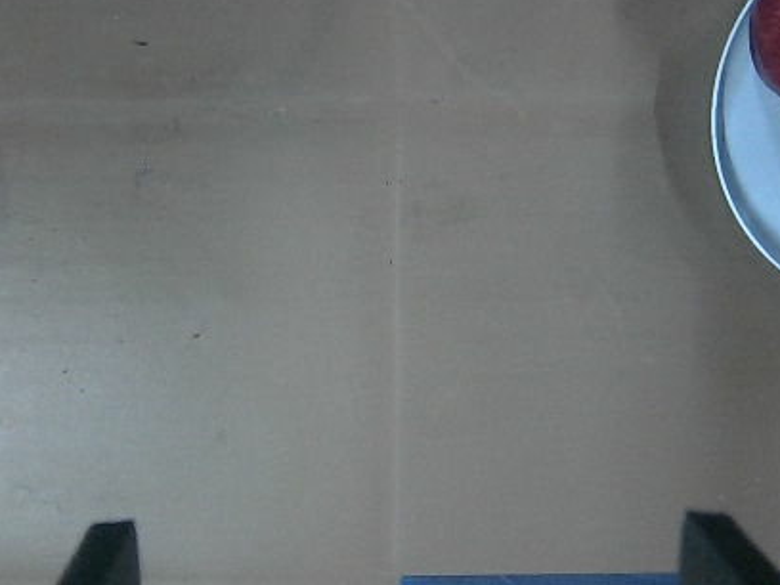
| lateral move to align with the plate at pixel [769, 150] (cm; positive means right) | 18.7 |
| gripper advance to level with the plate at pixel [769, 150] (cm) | 26.3 |
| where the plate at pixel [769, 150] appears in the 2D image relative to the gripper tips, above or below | above |
